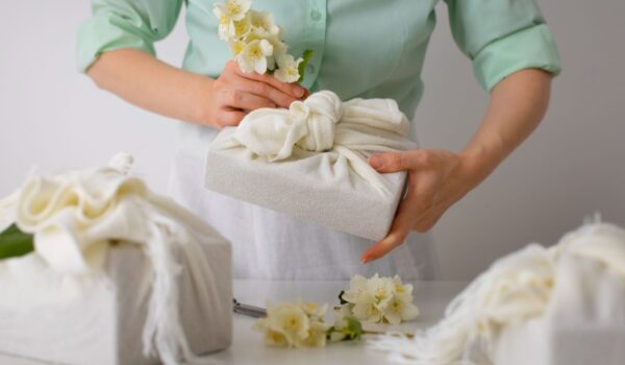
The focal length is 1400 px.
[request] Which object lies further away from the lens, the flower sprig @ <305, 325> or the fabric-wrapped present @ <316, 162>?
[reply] The fabric-wrapped present
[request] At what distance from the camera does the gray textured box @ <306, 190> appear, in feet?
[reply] About 5.7 ft
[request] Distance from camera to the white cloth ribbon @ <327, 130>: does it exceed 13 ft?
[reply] No
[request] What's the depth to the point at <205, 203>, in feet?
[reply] About 7.3 ft
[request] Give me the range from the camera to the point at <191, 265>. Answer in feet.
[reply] About 4.6 ft
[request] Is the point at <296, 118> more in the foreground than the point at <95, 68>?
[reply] Yes
